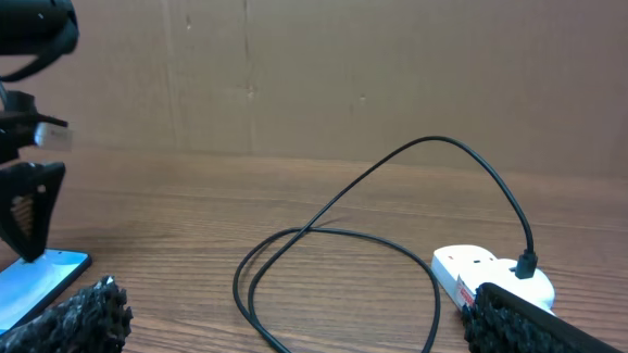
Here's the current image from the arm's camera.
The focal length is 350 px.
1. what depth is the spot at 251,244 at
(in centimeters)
Around 41.2cm.
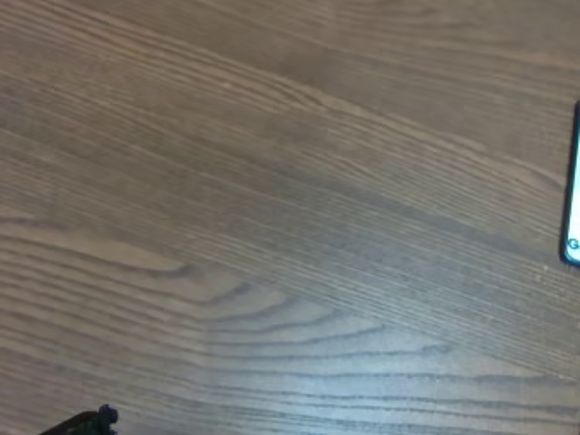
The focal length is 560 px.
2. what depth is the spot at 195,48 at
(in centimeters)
Around 43.7cm.
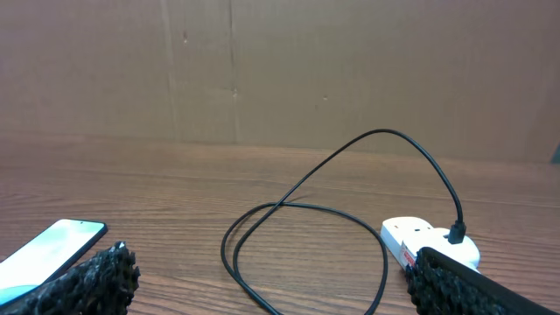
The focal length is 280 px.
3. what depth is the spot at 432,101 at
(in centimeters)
Around 55.8cm.
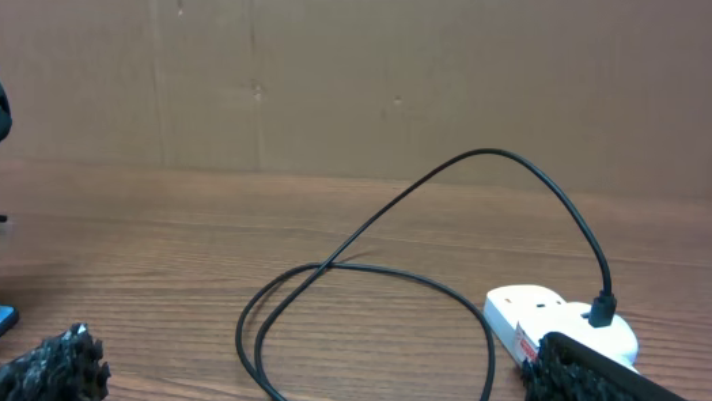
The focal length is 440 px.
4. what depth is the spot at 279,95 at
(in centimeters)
Around 59.5cm.
